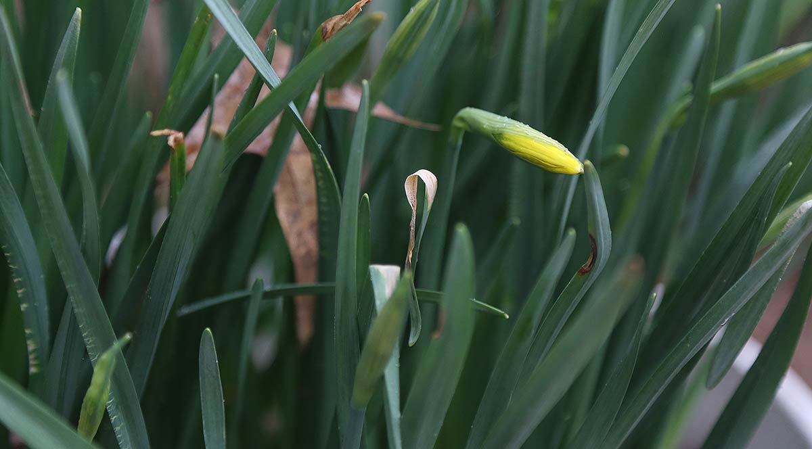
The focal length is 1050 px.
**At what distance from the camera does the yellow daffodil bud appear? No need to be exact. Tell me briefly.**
Its depth is about 14 in.

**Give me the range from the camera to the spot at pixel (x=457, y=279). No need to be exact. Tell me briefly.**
The camera is 11 in from the spot at pixel (x=457, y=279).

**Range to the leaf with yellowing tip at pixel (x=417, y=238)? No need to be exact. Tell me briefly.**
The camera is 14 in from the leaf with yellowing tip at pixel (x=417, y=238).

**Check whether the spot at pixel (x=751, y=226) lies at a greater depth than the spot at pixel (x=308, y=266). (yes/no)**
No

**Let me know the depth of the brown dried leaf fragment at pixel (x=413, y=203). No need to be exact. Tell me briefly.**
Roughly 13 in from the viewpoint.

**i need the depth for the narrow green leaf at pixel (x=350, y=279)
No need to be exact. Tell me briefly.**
It's about 13 in away.

